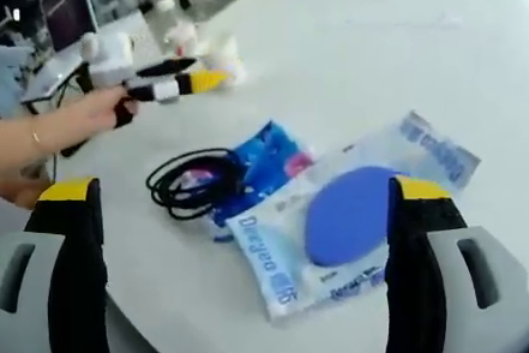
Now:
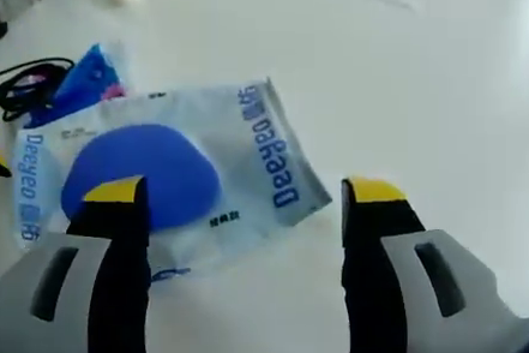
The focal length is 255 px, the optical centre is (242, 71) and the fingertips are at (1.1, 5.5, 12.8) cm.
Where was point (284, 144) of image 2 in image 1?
[445, 143]
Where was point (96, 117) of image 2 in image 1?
[304, 181]
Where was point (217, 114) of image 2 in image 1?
[393, 145]
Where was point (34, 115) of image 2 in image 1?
[223, 205]
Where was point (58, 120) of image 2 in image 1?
[268, 198]
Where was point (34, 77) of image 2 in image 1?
[192, 173]
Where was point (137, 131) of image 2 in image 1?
[348, 177]
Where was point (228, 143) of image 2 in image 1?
[409, 160]
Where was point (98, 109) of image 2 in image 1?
[305, 175]
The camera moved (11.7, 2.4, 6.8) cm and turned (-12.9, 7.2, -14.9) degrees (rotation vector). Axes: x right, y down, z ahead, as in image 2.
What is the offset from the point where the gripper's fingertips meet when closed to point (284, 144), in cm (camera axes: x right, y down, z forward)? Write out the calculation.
In image 1: (445, 143)
Lens distortion: too large to triangulate
Depth by eye ~ 13.5 cm
Right of the camera ~ 2.3 cm
Down from the camera ~ 4.0 cm
Offset = (right, down, depth) - fingertips = (2.3, 4.0, 13.5) - (1.1, 5.5, 12.8) = (1.2, -1.5, 0.7) cm
If I closed now, would that point be between the fingertips? maybe
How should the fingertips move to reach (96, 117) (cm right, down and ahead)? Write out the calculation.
In image 1: (304, 181)
Lens distortion: too large to triangulate
Depth by eye ~ 16.6 cm
Right of the camera ~ -10.9 cm
Down from the camera ~ 3.4 cm
Offset = (right, down, depth) - fingertips = (-10.9, 3.4, 16.6) - (1.1, 5.5, 12.8) = (-12.0, -2.1, 3.8) cm
If I closed now, would that point be between the fingertips? no
